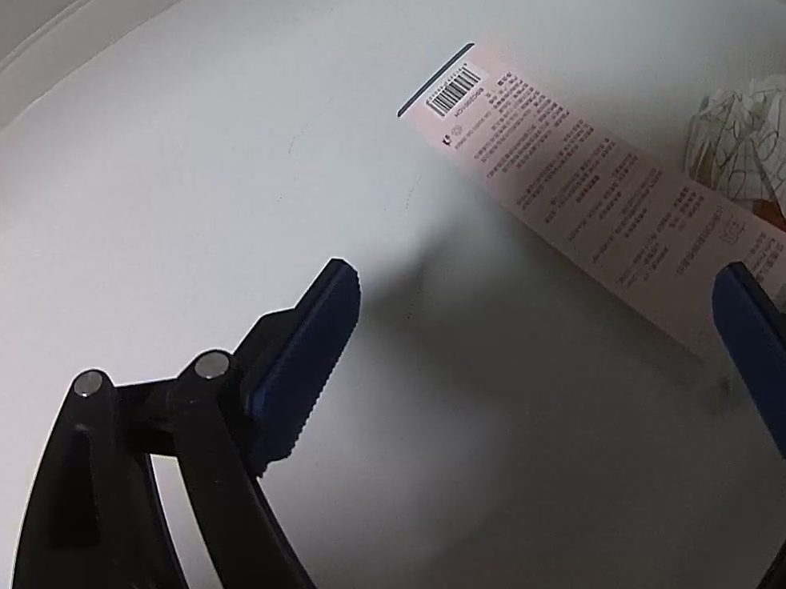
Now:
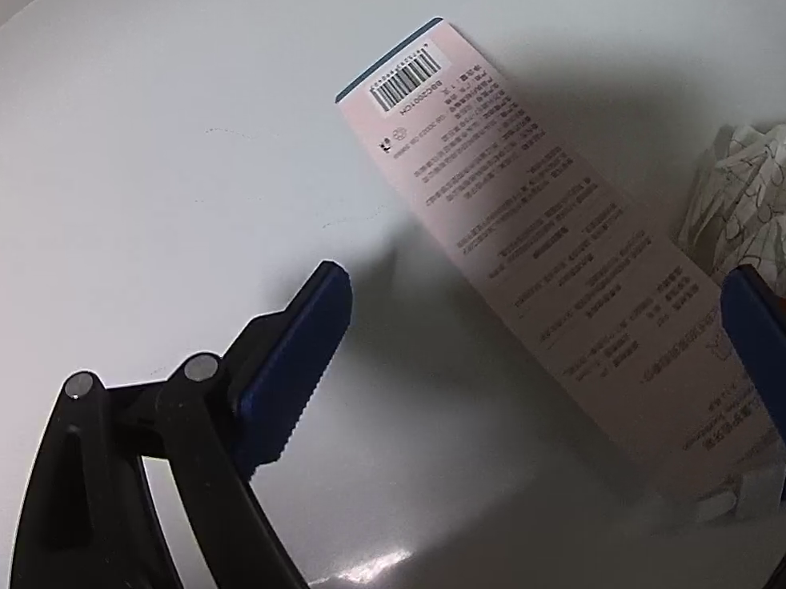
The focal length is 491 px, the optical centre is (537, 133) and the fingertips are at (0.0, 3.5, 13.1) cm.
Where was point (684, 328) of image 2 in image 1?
[699, 228]
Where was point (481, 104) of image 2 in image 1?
[517, 99]
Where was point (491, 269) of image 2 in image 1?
[545, 215]
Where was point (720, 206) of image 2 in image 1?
[709, 142]
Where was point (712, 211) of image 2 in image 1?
[705, 147]
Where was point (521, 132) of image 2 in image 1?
[551, 114]
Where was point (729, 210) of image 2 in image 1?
[716, 144]
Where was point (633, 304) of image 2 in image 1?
[658, 220]
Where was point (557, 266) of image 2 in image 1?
[596, 205]
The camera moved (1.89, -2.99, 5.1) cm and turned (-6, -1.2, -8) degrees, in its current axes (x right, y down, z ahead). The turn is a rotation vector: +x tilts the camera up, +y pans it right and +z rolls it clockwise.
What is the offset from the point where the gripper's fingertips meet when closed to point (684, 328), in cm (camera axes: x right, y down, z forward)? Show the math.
In image 1: (699, 228)
Lens distortion: too large to triangulate
Depth ~ 12.8 cm
Right of the camera ~ 4.2 cm
Down from the camera ~ 5.6 cm
From the fingertips = (right, down, depth) - fingertips = (4.2, 5.6, 12.8) - (0.0, 3.5, 13.1) = (4.2, 2.1, -0.3) cm
Between the fingers? no
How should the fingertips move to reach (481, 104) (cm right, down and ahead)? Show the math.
In image 1: (517, 99)
Lens distortion: small
Corrected for the turn = (517, 99) rotated by (6, 1.2, 8) degrees = (536, 45)
Shift in y = 45 - 104 = -59 px
Pixels from centre = 45 - 133 = -88 px
Depth = (focal length * move down - pixels from centre * move ahead) / shift = (491 * (-2.99) - (-88) * 5.1) / (-59) = (-1468.09 - (-448.8)) / (-59) = -1019.29 / (-59) = 17.3 cm
Right of the camera = (x - centre x) * depth / focal length = (481 - 537) * 17.3 / 491 = -2.0 cm
Down from the camera = (y - centre y) * depth / focal length = (104 - 133) * 17.3 / 491 = -1.0 cm
From the fingertips = (right, down, depth) - fingertips = (-2.0, -1.0, 17.3) - (0.0, 3.5, 13.1) = (-2.0, -4.5, 4.2) cm
Between the fingers? no
